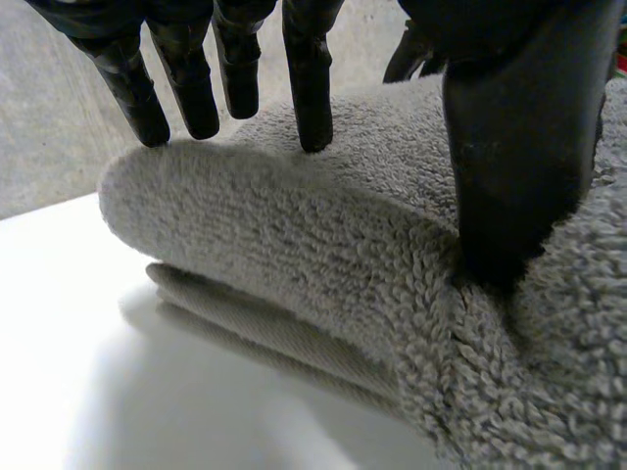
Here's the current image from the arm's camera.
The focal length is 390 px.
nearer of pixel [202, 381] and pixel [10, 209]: pixel [202, 381]
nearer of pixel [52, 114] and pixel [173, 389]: pixel [173, 389]
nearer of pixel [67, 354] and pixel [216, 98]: pixel [67, 354]
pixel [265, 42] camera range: 29.4 inches
